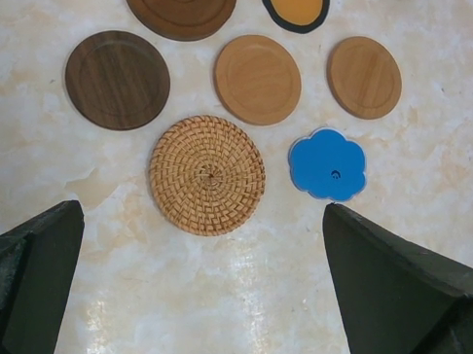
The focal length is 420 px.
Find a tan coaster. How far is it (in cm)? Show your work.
Pixel: (205, 162)
Edge pixels: (164, 133), (247, 217)
Size in pixels = √((247 − 164)² + (217 − 133)²) = 118 px
Actual size ≈ 10.6 cm
Depth = focal length × actual size / size in pixels = 420 × 10.6 / 118 = 37.7 cm
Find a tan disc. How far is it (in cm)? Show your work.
Pixel: (257, 70)
Edge pixels: (258, 36), (258, 124)
Size in pixels = 124 − 36 = 88 px
Actual size ≈ 8.9 cm
Depth = focal length × actual size / size in pixels = 420 × 8.9 / 88 = 42.5 cm
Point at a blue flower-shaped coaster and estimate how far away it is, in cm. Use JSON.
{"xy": [325, 156], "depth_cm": 41.7}
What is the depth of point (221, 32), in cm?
40.7
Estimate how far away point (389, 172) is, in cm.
44.0
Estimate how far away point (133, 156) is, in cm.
36.4
